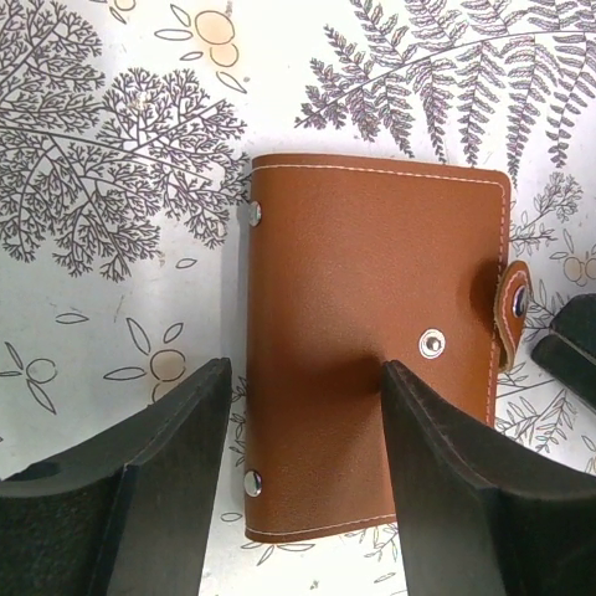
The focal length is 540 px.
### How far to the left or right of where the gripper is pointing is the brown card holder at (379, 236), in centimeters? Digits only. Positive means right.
2.0

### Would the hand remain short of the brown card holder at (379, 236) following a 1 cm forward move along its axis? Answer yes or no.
yes

